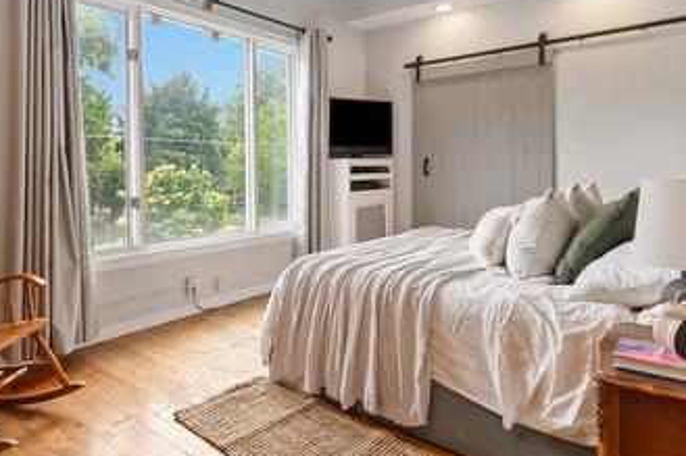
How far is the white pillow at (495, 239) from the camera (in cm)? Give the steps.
Edge pixels: (507, 205), (486, 266)
Actual size ≈ 31.6 cm
Size in the image = √((507 - 486)² + (266 - 205)²) = 65 px
Focal length ≈ 480 px
Depth = focal length × actual size / size in the image = 480 × 31.6 / 65 = 233.4 cm
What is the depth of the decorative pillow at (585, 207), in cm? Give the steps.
Edge pixels: (573, 184), (590, 219)
Actual size ≈ 18.4 cm
Size in the image = √((590 - 573)² + (219 - 184)²) = 39 px
Depth = focal length × actual size / size in the image = 480 × 18.4 / 39 = 226.5 cm
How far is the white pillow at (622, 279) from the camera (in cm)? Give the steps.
Edge pixels: (578, 275), (678, 274)
Actual size ≈ 34.4 cm
Size in the image = √((678 - 578)² + (275 - 274)²) = 100 px
Depth = focal length × actual size / size in the image = 480 × 34.4 / 100 = 165.1 cm
